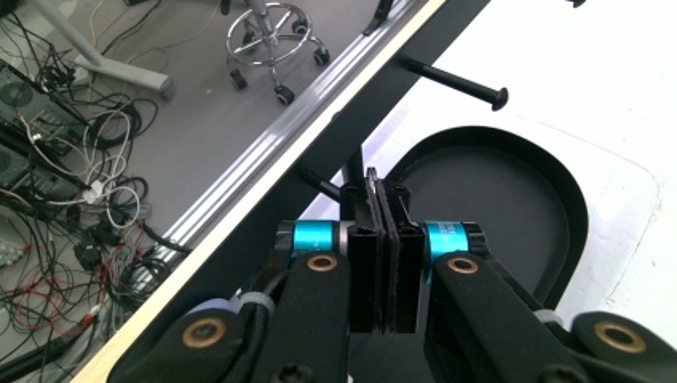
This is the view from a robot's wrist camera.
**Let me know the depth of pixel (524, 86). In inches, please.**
Roughly 13.9 in from the viewpoint.

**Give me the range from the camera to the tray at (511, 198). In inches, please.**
11.8 in from the camera.

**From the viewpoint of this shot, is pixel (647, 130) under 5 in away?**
no

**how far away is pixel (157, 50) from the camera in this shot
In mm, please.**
Around 1502 mm.

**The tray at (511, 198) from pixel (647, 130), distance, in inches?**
5.7 in

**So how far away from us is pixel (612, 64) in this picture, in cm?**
Maybe 34.9 cm.

